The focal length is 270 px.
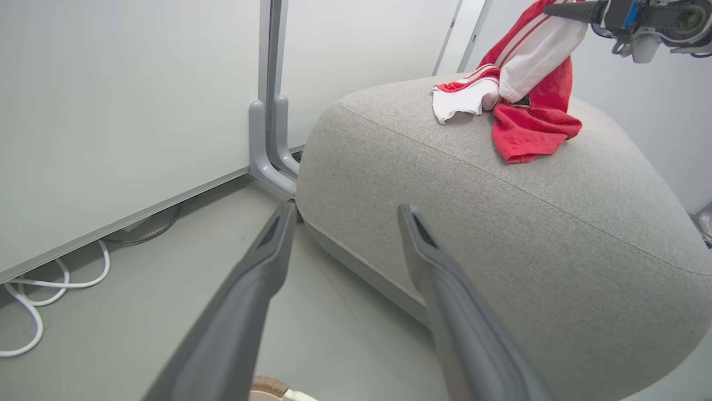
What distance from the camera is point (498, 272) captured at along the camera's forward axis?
0.319 m

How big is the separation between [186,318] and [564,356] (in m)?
0.538

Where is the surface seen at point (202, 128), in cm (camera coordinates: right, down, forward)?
(-29.6, -12.4, 52.3)

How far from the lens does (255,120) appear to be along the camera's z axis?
61.7 cm

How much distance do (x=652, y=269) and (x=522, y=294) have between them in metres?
0.123

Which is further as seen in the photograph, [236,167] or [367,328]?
[236,167]

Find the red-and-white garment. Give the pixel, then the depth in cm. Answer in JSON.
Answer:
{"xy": [528, 123], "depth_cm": 36.6}

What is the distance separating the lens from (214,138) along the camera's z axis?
558 millimetres

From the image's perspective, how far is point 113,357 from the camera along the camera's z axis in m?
0.371

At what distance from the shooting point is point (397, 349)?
0.470 meters

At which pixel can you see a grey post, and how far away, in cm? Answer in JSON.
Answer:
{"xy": [267, 140], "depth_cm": 70.2}

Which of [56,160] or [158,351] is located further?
[158,351]

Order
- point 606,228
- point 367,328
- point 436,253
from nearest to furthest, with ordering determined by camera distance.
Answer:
point 436,253 < point 606,228 < point 367,328

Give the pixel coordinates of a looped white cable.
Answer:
(33, 301)

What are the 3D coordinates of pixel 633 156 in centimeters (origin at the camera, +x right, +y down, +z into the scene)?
(44.6, -5.7, 41.2)

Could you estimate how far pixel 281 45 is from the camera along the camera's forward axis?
585 millimetres

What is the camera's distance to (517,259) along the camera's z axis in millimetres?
303

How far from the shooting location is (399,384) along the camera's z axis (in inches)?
16.79

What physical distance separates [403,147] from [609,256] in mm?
250

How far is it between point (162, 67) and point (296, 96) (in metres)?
0.331
